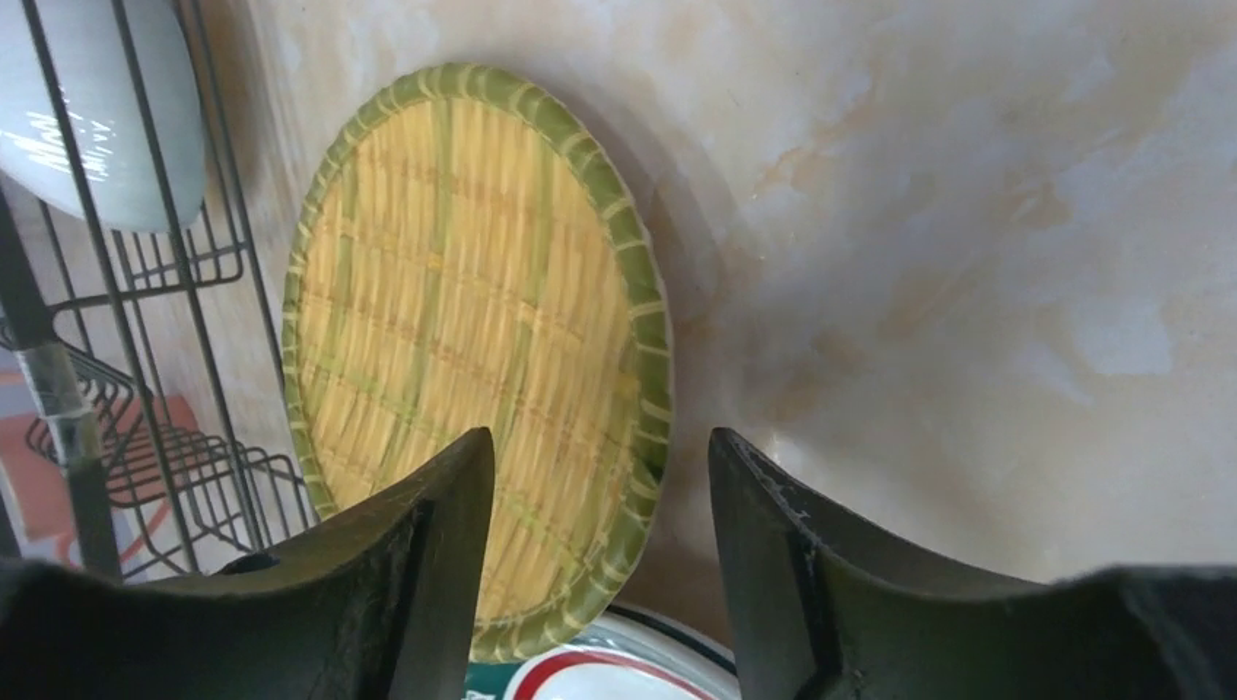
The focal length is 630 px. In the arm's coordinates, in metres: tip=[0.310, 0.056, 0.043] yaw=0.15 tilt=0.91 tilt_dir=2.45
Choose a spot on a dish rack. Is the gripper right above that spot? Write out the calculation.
Dish rack: pixel (203, 465)
Spot straight below the gripper: (628, 430)
Error right in the image ≈ -0.408 m
Error up in the image ≈ -0.132 m
Image right, in the arm's axes = (cos(yaw), sin(yaw)) = (cos(0.15), sin(0.15)) = (0.989, 0.149)
Image up, in the arm's axes = (-sin(yaw), cos(yaw)) = (-0.149, 0.989)
Move = error right × image right + error up × image up = -0.408 × (0.989, 0.149) + (-0.132) × (-0.149, 0.989) = (-0.384, -0.191) m
Target = tip + move = (0.310, 0.056) + (-0.384, -0.191) = (-0.074, -0.135) m
Distance to move = √((-0.384)² + (-0.191)²) = 0.429 m
Lined up (within 0.02 m)? 0.429 ≥ 0.02, so no
